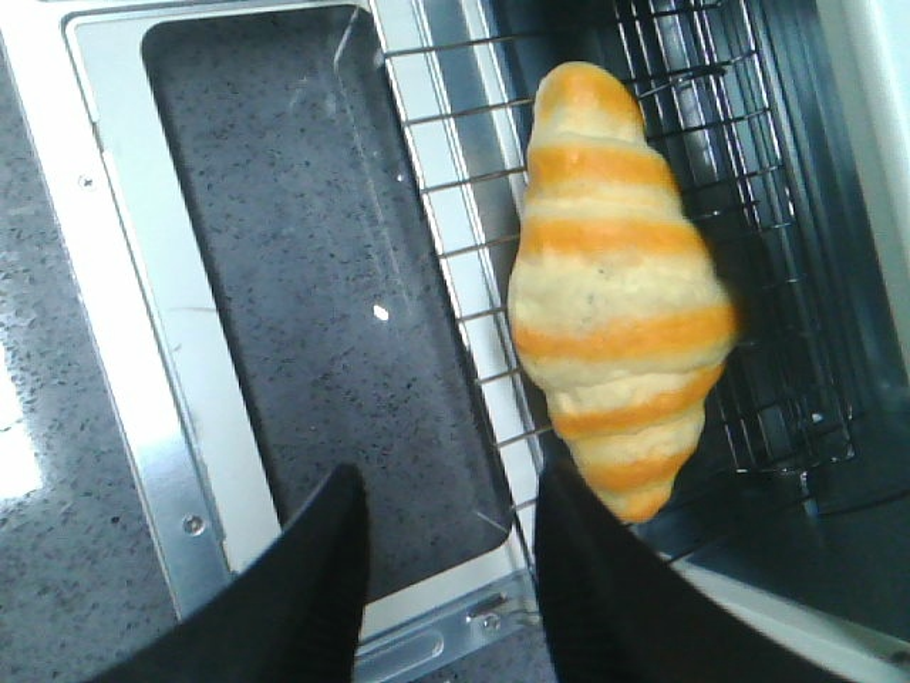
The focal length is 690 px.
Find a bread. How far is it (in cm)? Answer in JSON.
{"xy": [623, 312], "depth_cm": 20.9}
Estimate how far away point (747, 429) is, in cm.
34.0
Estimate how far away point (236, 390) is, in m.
0.244
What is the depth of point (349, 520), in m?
0.101
